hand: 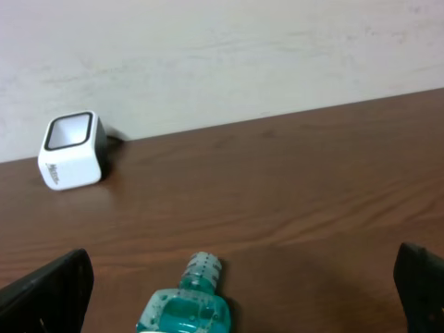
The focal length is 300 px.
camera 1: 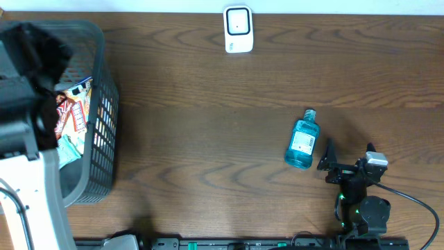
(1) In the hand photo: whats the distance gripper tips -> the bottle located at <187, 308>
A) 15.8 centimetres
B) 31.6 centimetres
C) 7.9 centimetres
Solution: A
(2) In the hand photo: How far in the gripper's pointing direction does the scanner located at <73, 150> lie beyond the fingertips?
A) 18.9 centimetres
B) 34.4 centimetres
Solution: B
